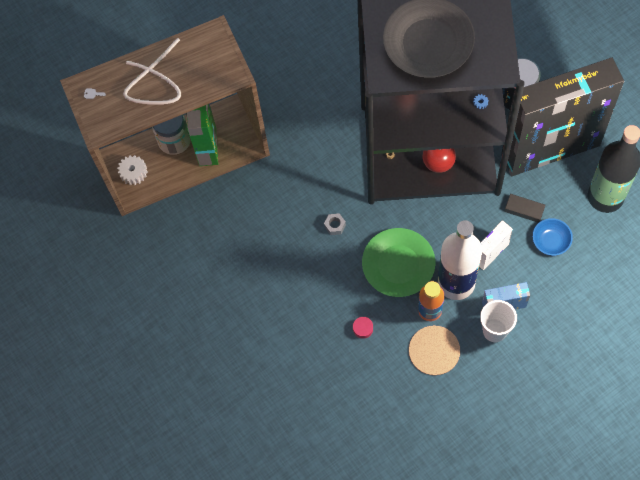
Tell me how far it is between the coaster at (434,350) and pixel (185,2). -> 0.97 m
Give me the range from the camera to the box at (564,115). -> 2.47 m
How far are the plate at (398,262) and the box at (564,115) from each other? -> 0.45 m
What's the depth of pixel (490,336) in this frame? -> 2.51 m
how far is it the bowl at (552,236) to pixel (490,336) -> 0.27 m
